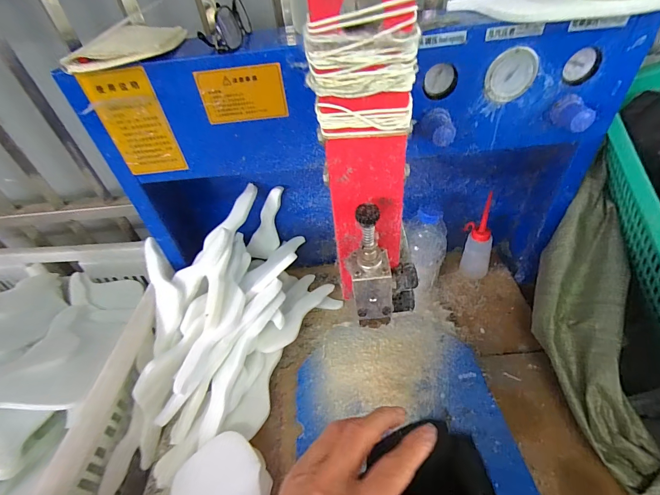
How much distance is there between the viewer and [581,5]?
13.51 inches

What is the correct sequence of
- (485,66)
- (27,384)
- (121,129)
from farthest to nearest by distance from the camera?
1. (27,384)
2. (121,129)
3. (485,66)

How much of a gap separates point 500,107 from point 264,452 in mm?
560

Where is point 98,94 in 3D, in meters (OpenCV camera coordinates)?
(-0.272, -0.180, 0.383)

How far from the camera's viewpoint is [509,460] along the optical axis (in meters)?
0.430

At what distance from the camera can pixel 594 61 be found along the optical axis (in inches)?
15.00

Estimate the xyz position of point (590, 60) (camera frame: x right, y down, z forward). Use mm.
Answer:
(305, -219, 382)

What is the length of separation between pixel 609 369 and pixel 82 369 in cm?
74.6

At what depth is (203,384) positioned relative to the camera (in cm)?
48.4

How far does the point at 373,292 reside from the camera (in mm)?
295

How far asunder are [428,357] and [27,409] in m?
0.581

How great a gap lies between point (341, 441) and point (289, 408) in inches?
11.80

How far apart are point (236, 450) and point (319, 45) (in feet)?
1.601

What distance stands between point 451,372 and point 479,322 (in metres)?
0.118

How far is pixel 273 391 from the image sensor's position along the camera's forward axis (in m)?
0.531

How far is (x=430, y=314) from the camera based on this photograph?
608mm

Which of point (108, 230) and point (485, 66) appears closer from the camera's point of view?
point (485, 66)

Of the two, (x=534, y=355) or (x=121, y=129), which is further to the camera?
(x=534, y=355)

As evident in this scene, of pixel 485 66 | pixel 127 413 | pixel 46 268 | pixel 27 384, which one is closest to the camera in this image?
pixel 485 66

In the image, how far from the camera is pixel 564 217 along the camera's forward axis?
513 mm

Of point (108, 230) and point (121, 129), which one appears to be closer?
point (121, 129)

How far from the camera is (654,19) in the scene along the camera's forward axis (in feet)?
1.138

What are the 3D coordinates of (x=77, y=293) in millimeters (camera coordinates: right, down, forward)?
(-521, 95, 672)
